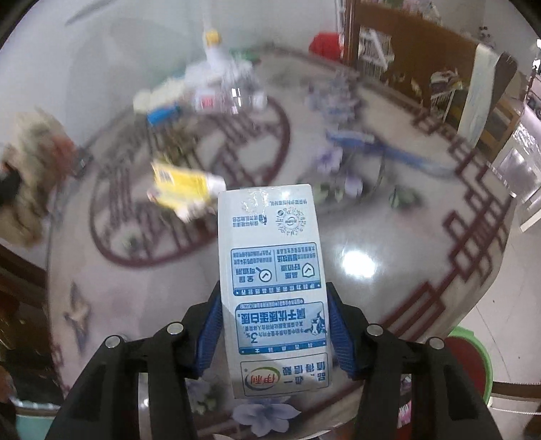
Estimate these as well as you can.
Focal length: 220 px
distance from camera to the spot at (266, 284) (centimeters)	9.9
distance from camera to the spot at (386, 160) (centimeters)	26.9
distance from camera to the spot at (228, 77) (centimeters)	39.5
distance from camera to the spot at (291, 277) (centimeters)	10.0
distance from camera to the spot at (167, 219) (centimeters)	28.3
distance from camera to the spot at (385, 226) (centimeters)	22.5
